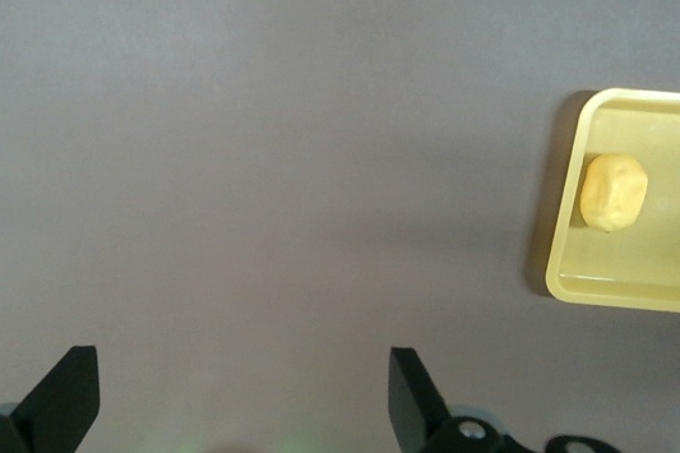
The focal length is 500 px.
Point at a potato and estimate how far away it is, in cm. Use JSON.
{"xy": [611, 193], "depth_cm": 55.2}
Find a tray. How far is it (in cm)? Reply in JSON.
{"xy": [616, 289], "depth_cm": 61.1}
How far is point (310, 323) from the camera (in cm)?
64.8
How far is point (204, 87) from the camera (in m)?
0.591
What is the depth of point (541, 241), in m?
0.609
